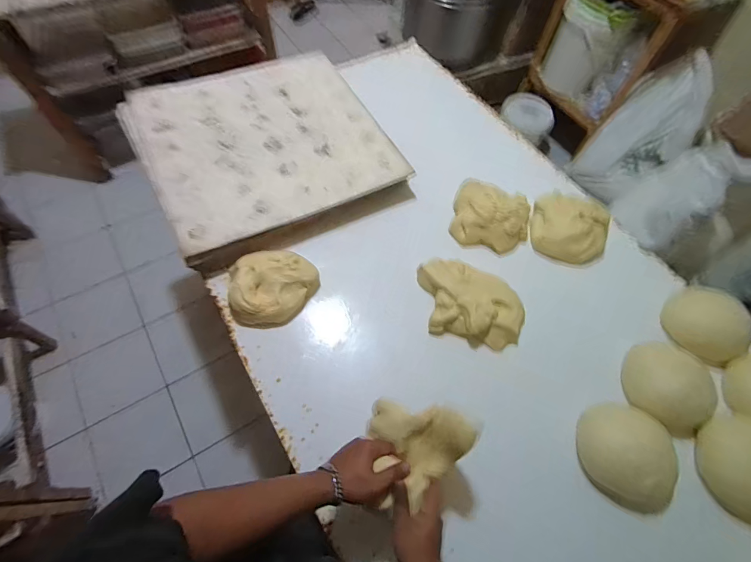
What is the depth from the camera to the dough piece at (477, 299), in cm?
82.9
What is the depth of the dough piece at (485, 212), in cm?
94.6
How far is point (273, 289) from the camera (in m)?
0.796
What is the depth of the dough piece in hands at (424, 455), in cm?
60.2
